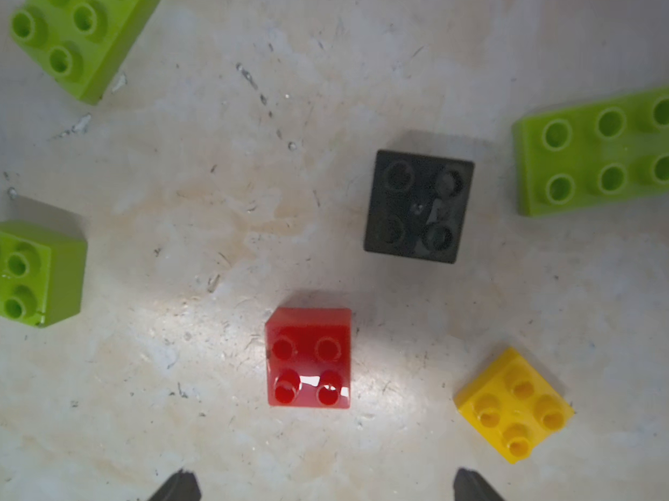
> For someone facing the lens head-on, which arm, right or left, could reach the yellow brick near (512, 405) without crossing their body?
left
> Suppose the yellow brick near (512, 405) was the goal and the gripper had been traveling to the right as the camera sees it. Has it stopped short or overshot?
stopped short
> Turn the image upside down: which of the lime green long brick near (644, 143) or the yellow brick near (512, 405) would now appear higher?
the yellow brick
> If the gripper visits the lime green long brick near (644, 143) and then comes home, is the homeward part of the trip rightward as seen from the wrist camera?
no
